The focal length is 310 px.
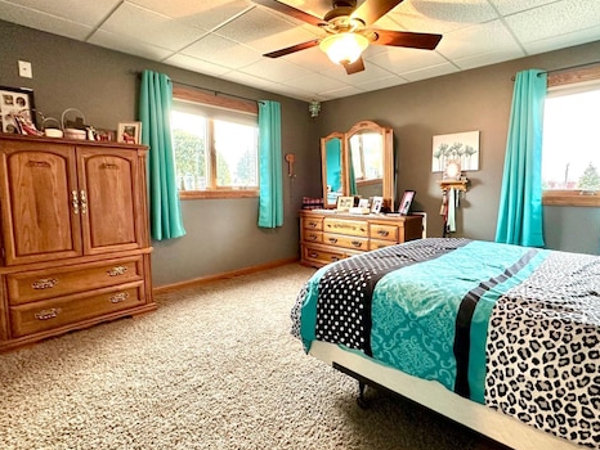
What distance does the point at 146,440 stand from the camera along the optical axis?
162cm

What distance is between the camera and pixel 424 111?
12.2 ft

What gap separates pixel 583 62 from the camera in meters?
2.54

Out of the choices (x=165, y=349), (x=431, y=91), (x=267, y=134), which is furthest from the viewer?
(x=267, y=134)

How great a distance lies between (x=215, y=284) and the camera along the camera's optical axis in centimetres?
402

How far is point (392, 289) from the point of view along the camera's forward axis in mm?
1493

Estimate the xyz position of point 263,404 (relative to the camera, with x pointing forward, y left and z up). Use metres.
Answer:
(1.81, 0.19, -1.00)

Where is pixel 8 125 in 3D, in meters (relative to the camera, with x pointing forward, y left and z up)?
(2.65, 2.18, 0.76)

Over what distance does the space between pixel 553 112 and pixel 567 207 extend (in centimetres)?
96

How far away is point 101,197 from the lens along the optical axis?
2.89 metres

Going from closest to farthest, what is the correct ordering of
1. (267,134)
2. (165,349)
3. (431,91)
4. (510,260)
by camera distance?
1. (510,260)
2. (165,349)
3. (431,91)
4. (267,134)

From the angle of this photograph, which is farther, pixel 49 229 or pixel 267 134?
pixel 267 134

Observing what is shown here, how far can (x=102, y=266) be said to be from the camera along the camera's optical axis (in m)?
2.94

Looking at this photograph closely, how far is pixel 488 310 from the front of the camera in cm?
119

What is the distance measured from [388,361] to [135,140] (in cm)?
311

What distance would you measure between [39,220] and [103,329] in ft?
3.28

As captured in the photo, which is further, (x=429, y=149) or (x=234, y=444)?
(x=429, y=149)

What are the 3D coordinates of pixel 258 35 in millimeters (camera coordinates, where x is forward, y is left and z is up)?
(2742, 342, 1659)

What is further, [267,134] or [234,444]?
[267,134]

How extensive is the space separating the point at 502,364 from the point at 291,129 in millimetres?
4280

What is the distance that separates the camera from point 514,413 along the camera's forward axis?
1.09 m

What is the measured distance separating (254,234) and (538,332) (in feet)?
12.4

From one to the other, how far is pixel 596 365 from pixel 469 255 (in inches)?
46.6
